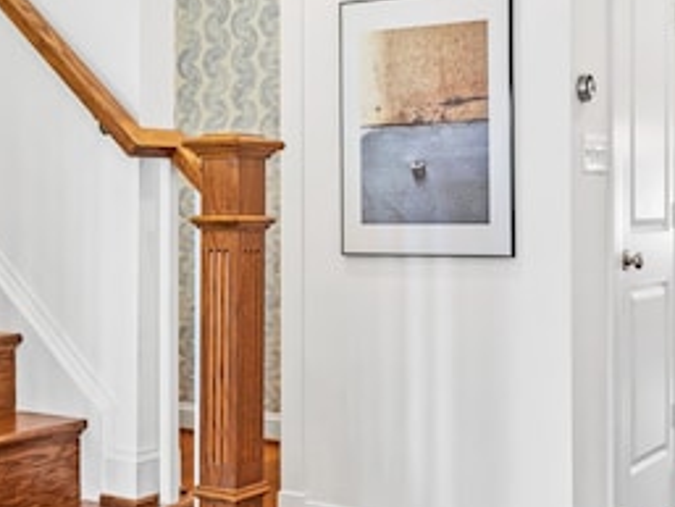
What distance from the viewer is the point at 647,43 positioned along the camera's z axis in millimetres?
3843

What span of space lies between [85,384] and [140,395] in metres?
0.17

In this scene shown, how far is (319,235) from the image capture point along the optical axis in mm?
3781

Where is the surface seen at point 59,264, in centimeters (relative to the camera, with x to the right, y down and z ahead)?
(-69, 2, 284)

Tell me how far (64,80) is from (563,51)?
1.44 m

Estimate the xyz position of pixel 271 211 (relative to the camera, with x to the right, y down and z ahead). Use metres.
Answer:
(-0.26, -0.17, 4.55)

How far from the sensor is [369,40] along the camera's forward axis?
362 cm

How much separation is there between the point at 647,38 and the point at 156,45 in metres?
1.89

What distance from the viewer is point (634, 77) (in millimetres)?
3737

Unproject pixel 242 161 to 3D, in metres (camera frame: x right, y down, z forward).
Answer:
(-0.21, -0.21, 2.56)

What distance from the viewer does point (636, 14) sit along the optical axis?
3.75 metres

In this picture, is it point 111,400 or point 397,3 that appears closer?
point 111,400

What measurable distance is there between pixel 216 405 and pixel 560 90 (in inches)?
56.3

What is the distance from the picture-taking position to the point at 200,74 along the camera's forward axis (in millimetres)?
4555

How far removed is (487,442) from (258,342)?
1135mm

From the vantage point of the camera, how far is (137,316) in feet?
8.82

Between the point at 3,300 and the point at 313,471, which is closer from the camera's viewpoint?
the point at 3,300

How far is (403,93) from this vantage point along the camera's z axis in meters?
3.57

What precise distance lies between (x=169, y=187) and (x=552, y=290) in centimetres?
124

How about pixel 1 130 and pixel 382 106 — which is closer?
pixel 1 130

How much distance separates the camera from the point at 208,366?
2.57 m
